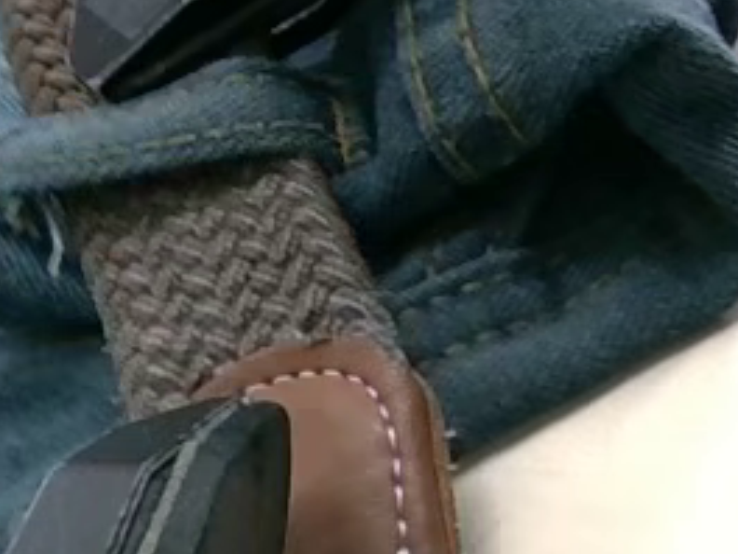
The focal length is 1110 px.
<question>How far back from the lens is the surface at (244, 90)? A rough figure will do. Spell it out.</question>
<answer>fourteen centimetres</answer>
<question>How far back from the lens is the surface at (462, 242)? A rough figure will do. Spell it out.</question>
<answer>fourteen centimetres</answer>
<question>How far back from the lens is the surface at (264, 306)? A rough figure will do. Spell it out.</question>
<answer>thirteen centimetres</answer>
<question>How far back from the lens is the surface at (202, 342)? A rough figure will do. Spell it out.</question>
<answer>thirteen centimetres</answer>
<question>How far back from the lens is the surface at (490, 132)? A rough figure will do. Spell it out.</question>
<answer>thirteen centimetres</answer>
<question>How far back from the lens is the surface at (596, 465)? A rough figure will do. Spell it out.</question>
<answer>twelve centimetres</answer>
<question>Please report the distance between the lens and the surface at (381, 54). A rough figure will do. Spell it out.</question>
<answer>fourteen centimetres</answer>
